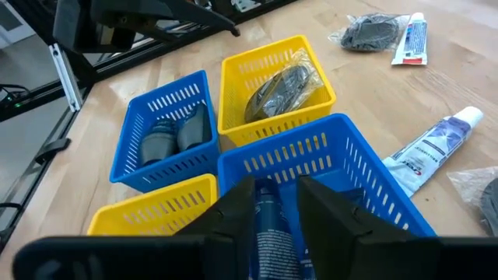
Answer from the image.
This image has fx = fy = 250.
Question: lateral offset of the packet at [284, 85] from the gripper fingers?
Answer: Right: 2.8 cm

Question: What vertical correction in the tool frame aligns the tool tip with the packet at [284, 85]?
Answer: Up: 1.5 cm

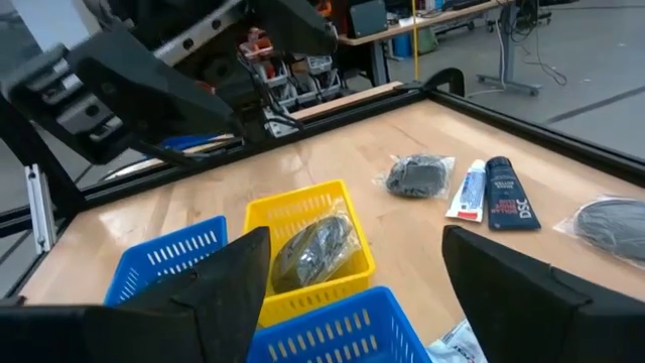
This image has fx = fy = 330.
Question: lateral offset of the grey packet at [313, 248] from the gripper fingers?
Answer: Left: 2.0 cm

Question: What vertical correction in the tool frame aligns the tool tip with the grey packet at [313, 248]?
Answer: Down: 11.0 cm

